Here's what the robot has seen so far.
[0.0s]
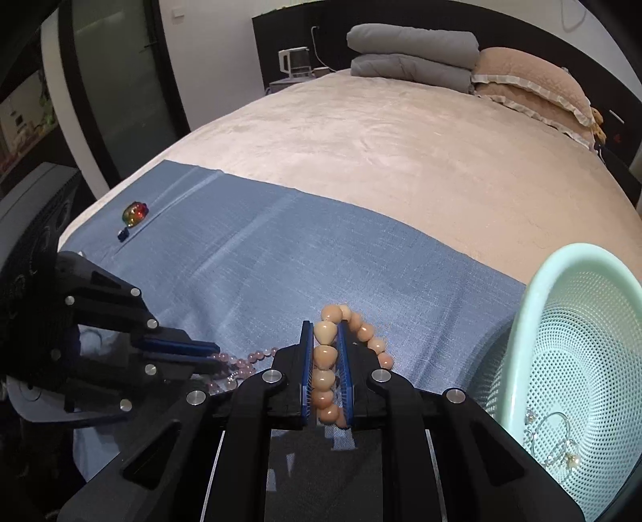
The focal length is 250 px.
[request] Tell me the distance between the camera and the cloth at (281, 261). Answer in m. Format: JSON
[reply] {"answer_m": 0.207}
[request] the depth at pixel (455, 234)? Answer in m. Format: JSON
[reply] {"answer_m": 0.207}
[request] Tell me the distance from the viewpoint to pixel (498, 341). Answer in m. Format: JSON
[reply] {"answer_m": 0.140}
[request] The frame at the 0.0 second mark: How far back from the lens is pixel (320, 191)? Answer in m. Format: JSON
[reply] {"answer_m": 0.266}
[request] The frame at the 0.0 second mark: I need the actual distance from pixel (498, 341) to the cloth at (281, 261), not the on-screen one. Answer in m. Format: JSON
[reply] {"answer_m": 0.186}
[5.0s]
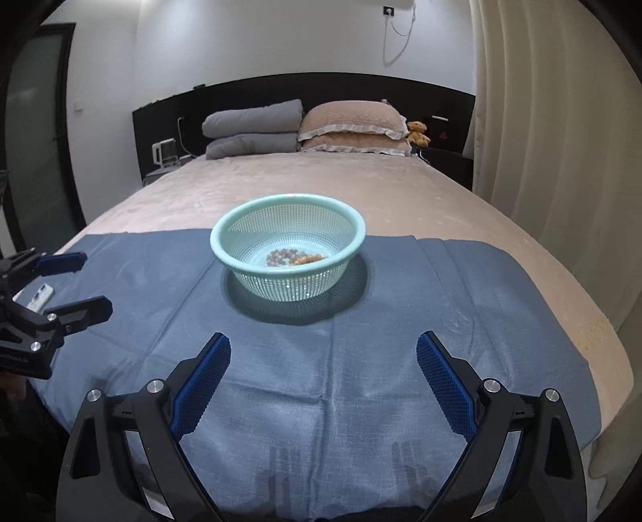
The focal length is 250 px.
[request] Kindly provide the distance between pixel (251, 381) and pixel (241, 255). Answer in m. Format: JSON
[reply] {"answer_m": 0.213}
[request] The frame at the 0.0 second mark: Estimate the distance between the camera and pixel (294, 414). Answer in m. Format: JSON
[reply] {"answer_m": 0.062}
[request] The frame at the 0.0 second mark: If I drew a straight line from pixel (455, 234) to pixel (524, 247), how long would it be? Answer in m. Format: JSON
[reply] {"answer_m": 0.084}
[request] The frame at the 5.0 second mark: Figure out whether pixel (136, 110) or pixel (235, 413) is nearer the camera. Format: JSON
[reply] {"answer": "pixel (235, 413)"}
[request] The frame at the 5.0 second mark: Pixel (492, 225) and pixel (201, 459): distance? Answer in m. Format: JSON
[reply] {"answer_m": 0.704}
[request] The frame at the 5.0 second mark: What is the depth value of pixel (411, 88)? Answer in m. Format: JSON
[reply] {"answer_m": 1.372}
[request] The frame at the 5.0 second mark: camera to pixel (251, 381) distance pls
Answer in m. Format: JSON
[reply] {"answer_m": 0.209}
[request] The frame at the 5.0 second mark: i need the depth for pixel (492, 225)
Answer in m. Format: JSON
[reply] {"answer_m": 0.512}
